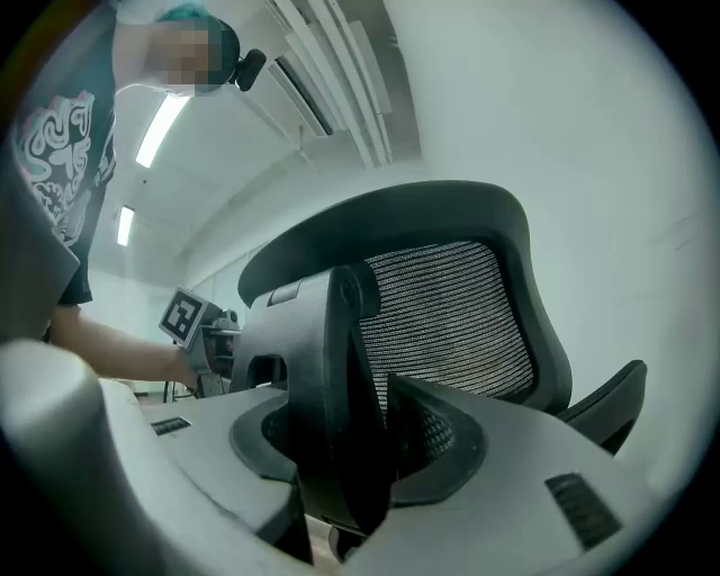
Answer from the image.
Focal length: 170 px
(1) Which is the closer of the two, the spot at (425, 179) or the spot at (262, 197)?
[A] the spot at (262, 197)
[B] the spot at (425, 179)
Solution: B
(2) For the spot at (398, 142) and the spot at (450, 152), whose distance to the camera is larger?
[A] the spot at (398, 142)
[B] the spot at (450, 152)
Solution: A
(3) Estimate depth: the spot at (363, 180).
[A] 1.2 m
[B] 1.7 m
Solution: B
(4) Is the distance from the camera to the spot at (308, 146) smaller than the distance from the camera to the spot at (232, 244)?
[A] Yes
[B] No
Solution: A
